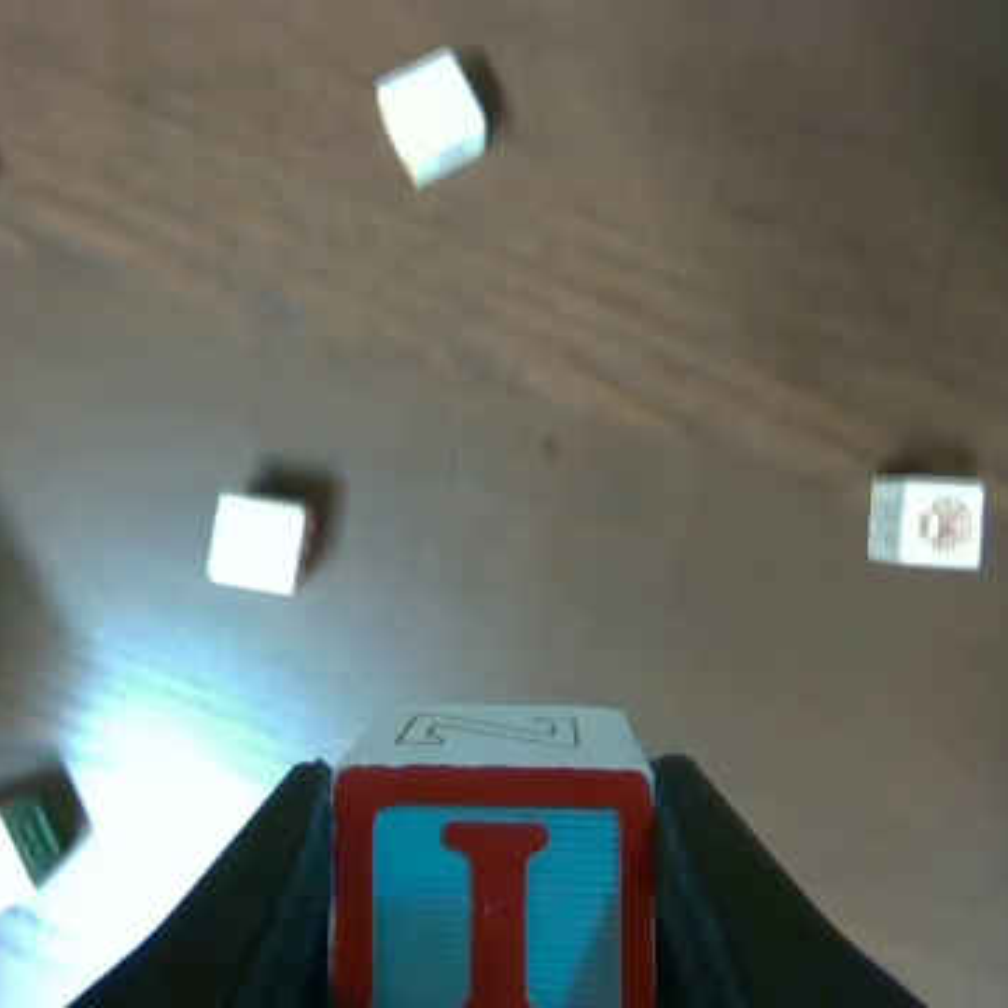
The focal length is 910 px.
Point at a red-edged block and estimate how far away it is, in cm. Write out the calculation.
Location: (494, 796)
Opposite edges: (334, 856), (650, 856)
Size in the image = 650 - 334 = 316 px
Physical size ≈ 2.7 cm
Depth = focal length × physical size / size in the image = 910 × 2.7 / 316 = 7.8 cm
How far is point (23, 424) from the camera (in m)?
0.35
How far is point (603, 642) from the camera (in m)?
0.36
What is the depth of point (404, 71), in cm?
35.2
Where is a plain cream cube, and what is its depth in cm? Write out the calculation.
Location: (264, 522)
Opposite edges: (250, 589), (265, 498)
Size in the image = √((265 - 250)² + (589 - 498)²) = 92 px
Physical size ≈ 3.3 cm
Depth = focal length × physical size / size in the image = 910 × 3.3 / 92 = 32.6 cm
